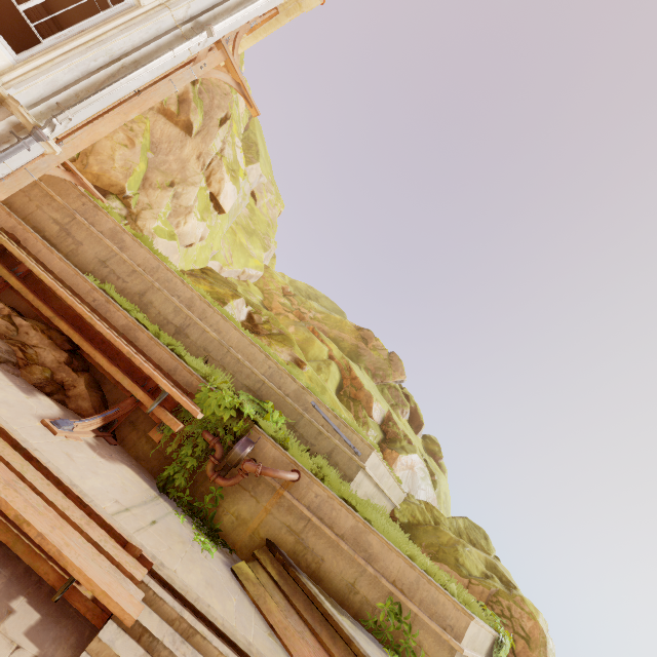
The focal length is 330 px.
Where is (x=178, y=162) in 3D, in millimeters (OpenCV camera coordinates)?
(-5655, -6234, 12352)

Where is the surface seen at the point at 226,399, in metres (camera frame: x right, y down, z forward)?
(-2.13, 1.49, 6.86)

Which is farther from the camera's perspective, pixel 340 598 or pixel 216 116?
pixel 216 116

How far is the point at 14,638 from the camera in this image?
9.79 feet

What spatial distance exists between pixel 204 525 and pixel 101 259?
22.7 ft

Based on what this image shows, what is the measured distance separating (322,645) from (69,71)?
36.9 feet

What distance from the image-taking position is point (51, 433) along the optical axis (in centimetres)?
498

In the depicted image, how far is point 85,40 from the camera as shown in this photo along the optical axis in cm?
661

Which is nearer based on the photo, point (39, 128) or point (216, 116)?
point (39, 128)

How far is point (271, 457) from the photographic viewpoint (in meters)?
6.80

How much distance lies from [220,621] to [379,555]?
3.46 m

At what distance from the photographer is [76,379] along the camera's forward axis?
21.0 feet

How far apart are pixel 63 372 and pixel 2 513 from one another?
3339 millimetres

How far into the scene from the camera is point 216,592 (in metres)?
4.59

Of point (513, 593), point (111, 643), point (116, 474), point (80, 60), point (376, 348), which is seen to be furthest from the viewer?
point (376, 348)

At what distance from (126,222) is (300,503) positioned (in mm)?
10460

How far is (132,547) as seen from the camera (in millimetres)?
3984

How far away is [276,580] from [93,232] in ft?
29.6

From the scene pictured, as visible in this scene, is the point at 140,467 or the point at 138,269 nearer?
the point at 140,467

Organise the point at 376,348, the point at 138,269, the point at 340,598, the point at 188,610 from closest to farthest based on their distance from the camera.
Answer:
the point at 188,610 → the point at 340,598 → the point at 138,269 → the point at 376,348

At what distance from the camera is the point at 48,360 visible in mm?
6340

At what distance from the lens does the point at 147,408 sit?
6789mm

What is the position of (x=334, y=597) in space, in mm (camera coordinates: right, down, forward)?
(106, 5037, 6141)
